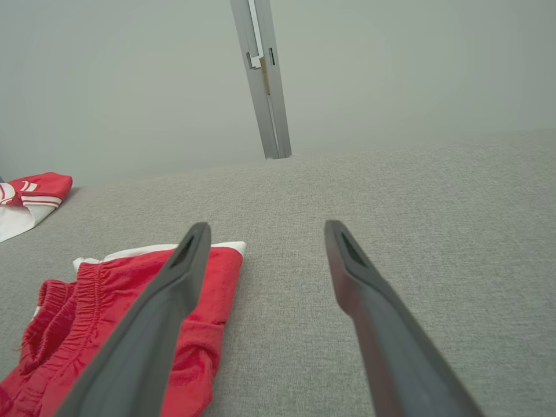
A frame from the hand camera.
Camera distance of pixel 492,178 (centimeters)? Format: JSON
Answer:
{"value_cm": 32.2}
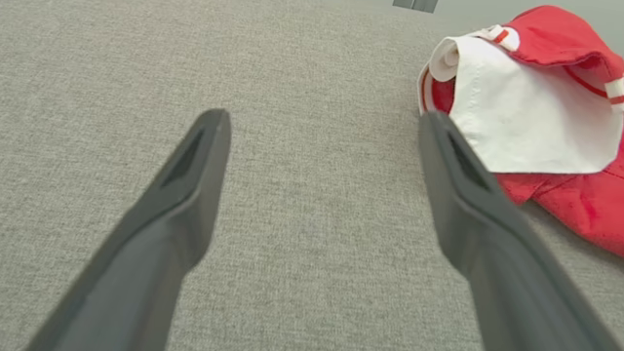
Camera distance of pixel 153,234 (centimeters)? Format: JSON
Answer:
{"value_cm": 7.8}
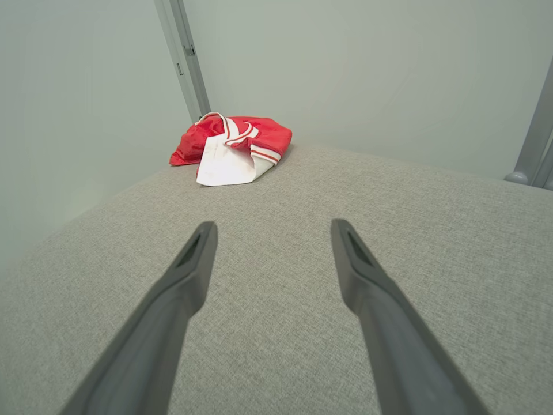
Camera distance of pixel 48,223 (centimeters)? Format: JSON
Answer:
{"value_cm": 73.5}
